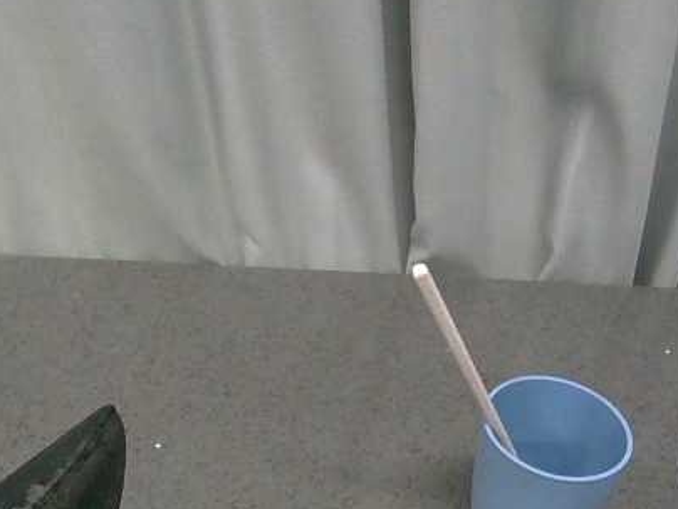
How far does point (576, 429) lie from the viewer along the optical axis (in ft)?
1.223

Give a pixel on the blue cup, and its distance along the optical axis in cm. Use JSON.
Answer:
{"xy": [547, 477], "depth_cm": 31.7}

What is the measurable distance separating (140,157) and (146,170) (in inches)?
0.54

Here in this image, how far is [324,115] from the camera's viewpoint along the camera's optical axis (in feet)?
1.963

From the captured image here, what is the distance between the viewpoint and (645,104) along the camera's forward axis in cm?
58.0

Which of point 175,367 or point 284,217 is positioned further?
point 284,217

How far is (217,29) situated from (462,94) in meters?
0.209

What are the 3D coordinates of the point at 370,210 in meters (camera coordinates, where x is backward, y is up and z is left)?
(-0.641, 0.040, -0.029)

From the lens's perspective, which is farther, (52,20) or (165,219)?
(165,219)

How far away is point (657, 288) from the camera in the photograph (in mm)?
699

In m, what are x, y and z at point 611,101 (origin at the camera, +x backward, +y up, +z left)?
(-0.584, 0.130, -0.233)

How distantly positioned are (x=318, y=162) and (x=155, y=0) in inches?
7.37

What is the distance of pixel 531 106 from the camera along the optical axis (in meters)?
0.602

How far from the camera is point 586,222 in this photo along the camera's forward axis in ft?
2.127

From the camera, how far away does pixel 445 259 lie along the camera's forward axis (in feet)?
2.180

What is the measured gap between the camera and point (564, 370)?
571 mm

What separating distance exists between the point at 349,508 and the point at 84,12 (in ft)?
1.434

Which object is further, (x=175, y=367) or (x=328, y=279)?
(x=328, y=279)
